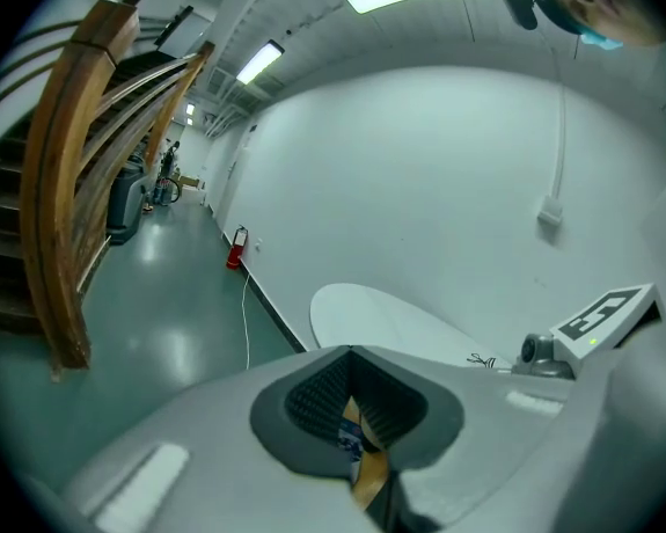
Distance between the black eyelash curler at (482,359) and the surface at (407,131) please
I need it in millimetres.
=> 1063 millimetres
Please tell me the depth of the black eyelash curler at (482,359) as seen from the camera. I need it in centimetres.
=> 36.6 centimetres
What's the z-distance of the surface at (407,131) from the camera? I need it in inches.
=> 28.9 inches
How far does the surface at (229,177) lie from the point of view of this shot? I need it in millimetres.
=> 2569 millimetres
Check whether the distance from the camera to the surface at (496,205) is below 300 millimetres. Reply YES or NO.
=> NO
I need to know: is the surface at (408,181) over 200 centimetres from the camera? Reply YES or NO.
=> NO
